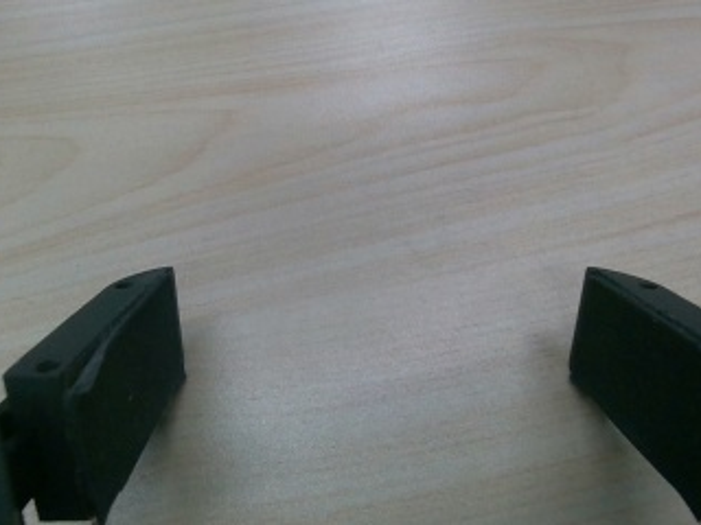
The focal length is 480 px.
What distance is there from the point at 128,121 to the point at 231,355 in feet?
0.263

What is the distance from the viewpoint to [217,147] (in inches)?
5.26

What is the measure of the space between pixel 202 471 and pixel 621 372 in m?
0.079

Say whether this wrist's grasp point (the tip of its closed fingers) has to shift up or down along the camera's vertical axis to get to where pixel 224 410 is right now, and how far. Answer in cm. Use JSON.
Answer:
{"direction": "down", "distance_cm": 2.4}

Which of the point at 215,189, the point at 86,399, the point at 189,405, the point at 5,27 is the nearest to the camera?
the point at 86,399

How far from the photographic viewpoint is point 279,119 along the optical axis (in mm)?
139

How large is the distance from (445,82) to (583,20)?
59 millimetres

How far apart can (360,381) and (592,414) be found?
0.050 meters

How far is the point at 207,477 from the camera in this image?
3.68 inches

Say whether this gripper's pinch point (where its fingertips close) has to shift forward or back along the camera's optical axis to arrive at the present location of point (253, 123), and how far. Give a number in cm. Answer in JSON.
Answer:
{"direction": "forward", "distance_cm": 2.4}

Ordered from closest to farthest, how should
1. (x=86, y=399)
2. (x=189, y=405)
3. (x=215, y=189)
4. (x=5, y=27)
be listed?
(x=86, y=399)
(x=189, y=405)
(x=215, y=189)
(x=5, y=27)

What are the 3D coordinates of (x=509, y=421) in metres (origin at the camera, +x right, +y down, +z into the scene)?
(0.033, 0.033, 0.101)

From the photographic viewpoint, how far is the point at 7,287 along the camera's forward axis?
0.111 meters

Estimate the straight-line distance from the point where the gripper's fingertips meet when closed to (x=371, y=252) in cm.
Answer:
1.1

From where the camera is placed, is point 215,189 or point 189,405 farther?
point 215,189

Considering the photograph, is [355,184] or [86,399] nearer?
[86,399]

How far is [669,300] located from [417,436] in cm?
5.2

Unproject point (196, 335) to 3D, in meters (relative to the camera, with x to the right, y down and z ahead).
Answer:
(-0.036, 0.017, 0.108)

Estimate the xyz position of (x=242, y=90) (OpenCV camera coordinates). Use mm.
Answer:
(-33, -53, 144)

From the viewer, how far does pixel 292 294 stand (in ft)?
0.371

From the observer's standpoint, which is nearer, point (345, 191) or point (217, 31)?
point (345, 191)

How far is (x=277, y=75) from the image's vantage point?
0.148 metres

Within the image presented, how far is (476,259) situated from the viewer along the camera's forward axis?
120 millimetres

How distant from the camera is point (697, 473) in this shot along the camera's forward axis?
0.065 metres

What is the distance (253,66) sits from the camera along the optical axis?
5.89 inches

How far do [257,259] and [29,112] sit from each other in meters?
0.088

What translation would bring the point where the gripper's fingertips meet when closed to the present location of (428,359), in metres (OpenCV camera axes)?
(0.013, 0.014, -0.007)
